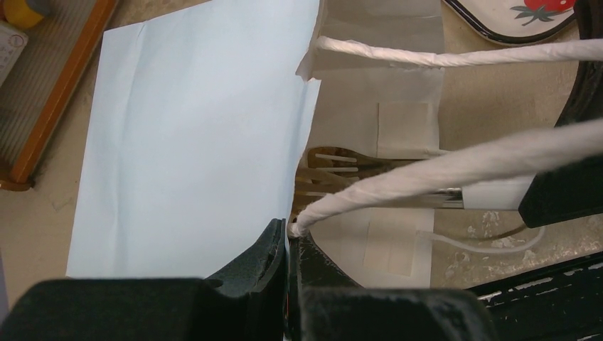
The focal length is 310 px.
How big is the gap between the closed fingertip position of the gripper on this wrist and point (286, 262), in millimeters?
56

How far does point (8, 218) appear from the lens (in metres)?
0.420

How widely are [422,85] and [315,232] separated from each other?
16.6 cm

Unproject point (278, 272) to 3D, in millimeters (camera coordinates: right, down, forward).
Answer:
(-8, 27, 84)

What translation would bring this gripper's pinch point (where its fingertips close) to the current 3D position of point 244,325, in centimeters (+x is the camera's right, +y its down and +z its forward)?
(-0.2, 0.0, -10.0)

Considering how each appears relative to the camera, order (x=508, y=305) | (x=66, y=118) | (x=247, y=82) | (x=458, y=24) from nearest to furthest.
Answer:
1. (x=247, y=82)
2. (x=508, y=305)
3. (x=458, y=24)
4. (x=66, y=118)

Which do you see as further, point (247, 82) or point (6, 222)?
point (6, 222)

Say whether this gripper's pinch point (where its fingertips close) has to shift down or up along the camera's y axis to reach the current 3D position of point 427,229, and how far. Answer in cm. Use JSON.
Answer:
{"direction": "down", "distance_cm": 2.7}

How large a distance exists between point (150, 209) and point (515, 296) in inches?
11.98

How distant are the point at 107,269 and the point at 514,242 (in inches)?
13.55

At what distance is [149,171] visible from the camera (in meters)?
0.237

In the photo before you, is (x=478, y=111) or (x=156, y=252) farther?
(x=478, y=111)

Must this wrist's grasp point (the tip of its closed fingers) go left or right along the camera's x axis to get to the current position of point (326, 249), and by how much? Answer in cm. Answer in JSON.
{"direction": "right", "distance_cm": 2.7}

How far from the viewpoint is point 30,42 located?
1.388 feet

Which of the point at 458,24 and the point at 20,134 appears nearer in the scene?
the point at 458,24

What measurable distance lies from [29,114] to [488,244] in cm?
58.1

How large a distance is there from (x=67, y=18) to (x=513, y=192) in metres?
0.559

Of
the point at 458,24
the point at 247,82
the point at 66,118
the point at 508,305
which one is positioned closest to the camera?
the point at 247,82

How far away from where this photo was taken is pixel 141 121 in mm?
248

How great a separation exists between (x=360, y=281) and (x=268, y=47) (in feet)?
0.702

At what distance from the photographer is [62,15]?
422mm

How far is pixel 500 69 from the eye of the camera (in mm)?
276

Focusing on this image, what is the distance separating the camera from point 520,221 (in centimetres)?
26.1

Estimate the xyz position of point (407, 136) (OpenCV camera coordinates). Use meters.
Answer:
(0.090, -0.033, 0.271)

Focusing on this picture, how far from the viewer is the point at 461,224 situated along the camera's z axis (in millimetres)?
273

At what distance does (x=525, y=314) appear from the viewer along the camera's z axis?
9.86 inches

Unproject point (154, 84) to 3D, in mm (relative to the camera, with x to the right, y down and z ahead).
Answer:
(-123, -72, 248)
